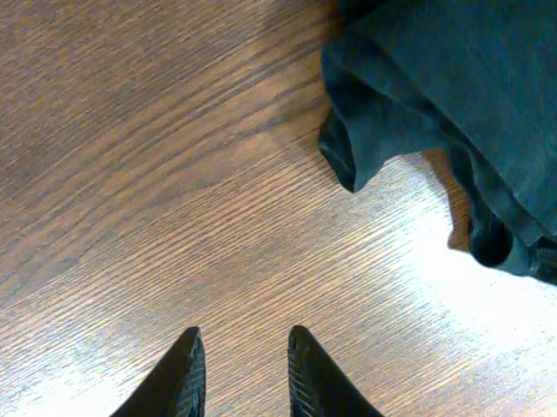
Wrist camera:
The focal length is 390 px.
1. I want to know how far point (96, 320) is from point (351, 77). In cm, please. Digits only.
15.4
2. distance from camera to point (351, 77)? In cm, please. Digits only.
16.0
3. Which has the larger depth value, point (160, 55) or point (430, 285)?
point (430, 285)
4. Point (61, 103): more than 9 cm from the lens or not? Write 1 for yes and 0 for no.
1
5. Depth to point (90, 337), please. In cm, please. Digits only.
17.4
